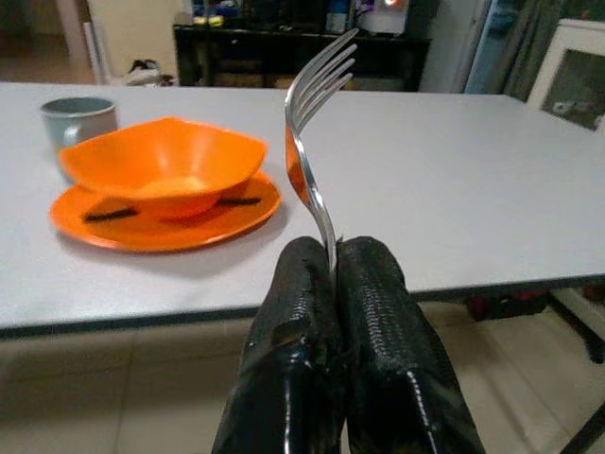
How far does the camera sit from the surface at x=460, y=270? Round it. 35 cm
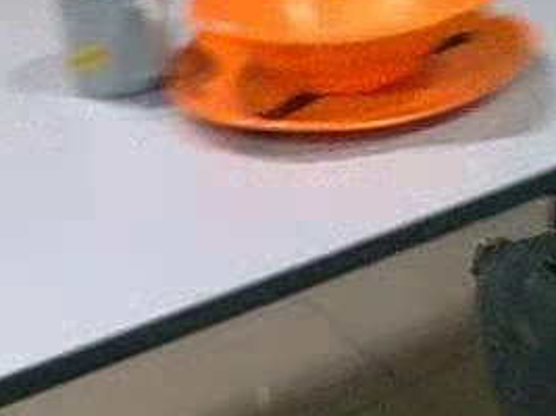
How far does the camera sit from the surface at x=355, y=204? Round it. 41 cm
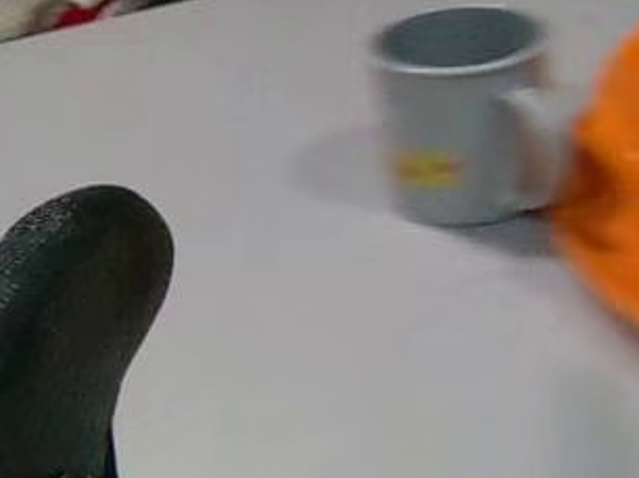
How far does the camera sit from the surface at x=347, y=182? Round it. 42 cm
